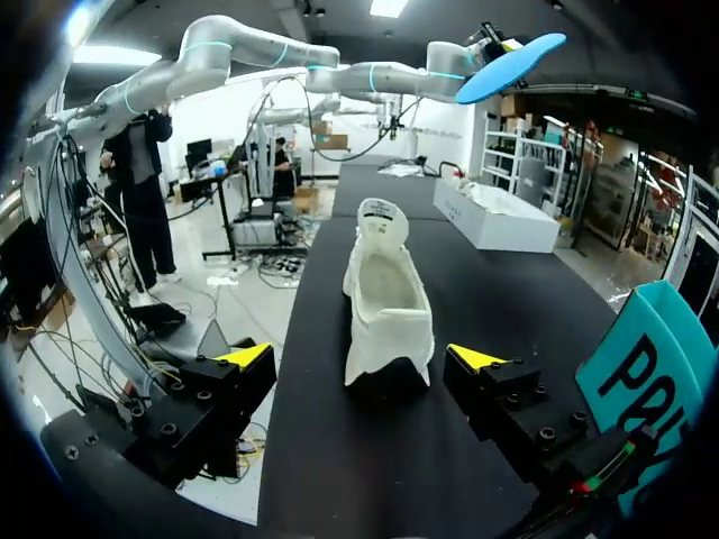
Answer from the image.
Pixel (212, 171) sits 1.51 m from the camera.
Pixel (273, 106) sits 1.53 m from the camera.
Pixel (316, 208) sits 2.94 m from the camera.
